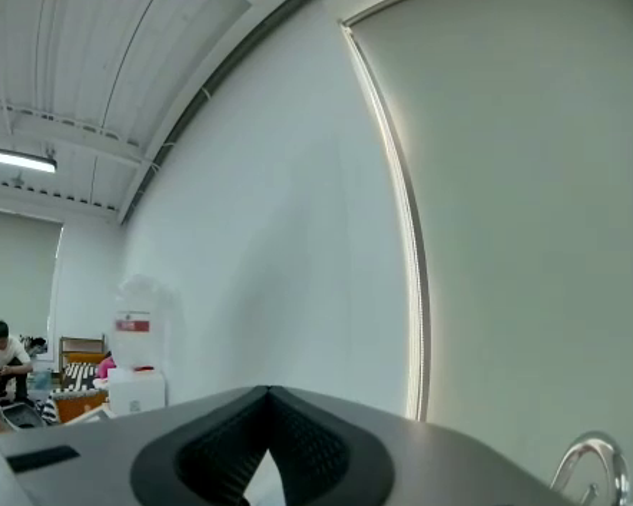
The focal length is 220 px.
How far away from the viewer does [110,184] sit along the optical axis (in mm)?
2129

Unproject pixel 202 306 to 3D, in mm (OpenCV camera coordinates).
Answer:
(-451, 210, 764)

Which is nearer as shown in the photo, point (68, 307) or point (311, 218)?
point (311, 218)

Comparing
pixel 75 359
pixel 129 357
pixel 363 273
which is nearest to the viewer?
pixel 363 273

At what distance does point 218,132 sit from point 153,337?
1.184 meters

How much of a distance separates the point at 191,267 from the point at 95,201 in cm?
343.5

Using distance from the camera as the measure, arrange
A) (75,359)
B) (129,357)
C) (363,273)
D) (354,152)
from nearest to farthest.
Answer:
(363,273) → (354,152) → (129,357) → (75,359)

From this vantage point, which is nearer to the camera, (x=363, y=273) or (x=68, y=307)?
(x=363, y=273)

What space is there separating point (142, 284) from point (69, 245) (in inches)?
127.26

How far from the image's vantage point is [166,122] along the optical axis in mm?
1405

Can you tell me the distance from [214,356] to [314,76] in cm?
106.5

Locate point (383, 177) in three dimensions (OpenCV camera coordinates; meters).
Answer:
(0.143, -0.159, 0.455)

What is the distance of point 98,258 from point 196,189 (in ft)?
10.615

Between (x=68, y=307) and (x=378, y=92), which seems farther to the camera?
(x=68, y=307)

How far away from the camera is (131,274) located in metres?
1.793

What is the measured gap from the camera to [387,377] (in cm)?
35.7

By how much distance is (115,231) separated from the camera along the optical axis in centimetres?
273.4

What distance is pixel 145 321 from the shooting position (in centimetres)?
84.1

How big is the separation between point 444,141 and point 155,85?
6.639 feet

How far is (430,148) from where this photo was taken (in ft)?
1.803

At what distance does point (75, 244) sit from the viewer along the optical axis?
216.6cm

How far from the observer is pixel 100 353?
82.23 inches

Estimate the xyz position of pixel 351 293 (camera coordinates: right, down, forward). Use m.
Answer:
(0.072, 0.080, 0.438)
